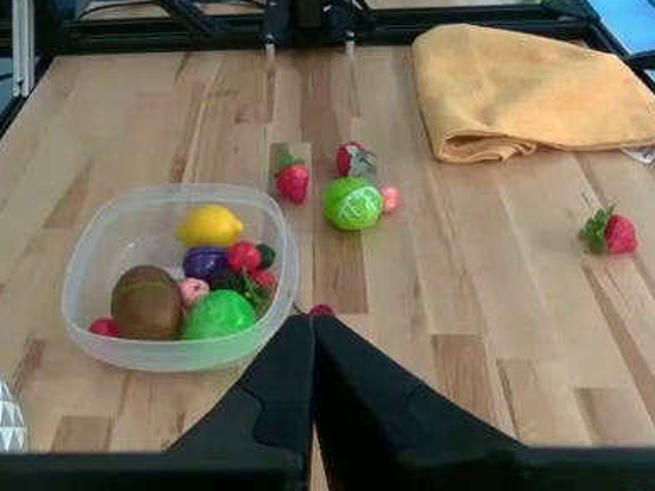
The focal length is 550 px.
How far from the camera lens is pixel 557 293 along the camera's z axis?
45.2cm

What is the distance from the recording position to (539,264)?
1.553 ft

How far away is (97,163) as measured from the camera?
557mm

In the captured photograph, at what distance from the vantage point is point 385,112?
631 mm

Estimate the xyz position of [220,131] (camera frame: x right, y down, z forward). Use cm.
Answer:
(-11.9, -12.7, 60.1)

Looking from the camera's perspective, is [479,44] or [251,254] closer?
[251,254]

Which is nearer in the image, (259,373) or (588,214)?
(259,373)

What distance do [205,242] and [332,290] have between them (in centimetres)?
10.9

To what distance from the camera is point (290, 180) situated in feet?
1.668

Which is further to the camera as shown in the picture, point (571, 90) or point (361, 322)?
point (571, 90)

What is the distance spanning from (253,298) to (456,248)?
0.187 m

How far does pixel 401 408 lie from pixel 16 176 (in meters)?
0.583

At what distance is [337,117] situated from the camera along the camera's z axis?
622 millimetres

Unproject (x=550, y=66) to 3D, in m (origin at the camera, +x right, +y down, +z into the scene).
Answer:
(0.239, -0.194, 0.622)

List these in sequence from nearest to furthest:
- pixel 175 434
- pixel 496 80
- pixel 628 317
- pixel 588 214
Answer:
1. pixel 175 434
2. pixel 628 317
3. pixel 588 214
4. pixel 496 80

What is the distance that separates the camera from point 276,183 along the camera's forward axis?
0.519 meters

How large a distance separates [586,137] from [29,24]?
0.659 meters

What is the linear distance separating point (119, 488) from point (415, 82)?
0.678 meters

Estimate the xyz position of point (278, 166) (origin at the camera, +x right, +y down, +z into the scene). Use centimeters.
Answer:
(-5.1, -8.0, 55.8)

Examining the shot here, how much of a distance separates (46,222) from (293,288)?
258mm

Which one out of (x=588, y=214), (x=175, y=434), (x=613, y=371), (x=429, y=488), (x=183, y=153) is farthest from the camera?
(x=183, y=153)

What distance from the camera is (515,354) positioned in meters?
0.410

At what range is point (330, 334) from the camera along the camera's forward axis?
0.312 feet
